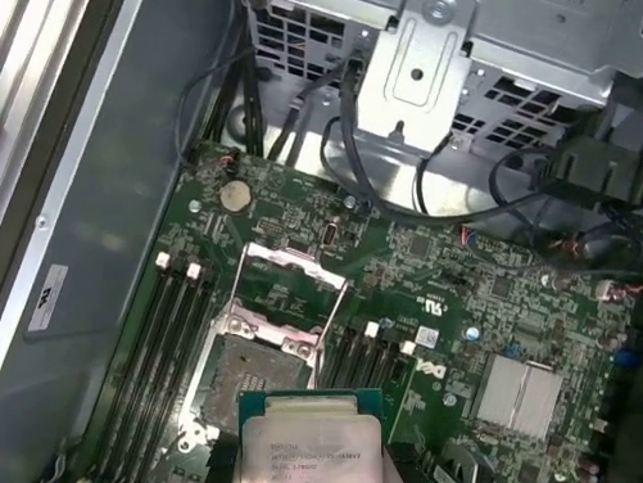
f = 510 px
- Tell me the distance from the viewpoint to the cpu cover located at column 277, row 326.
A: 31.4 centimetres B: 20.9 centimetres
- A
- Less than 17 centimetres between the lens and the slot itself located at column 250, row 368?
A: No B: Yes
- A
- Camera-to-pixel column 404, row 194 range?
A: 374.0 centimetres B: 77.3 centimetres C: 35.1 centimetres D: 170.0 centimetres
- C
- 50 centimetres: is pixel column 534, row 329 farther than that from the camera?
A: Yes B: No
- B
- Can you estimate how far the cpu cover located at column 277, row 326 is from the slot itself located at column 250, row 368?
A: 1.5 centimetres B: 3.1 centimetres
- B
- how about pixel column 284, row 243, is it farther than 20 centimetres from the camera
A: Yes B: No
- A
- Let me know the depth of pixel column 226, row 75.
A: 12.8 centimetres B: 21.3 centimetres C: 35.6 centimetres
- C
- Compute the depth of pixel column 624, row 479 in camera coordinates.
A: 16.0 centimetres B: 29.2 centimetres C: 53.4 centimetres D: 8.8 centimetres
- B
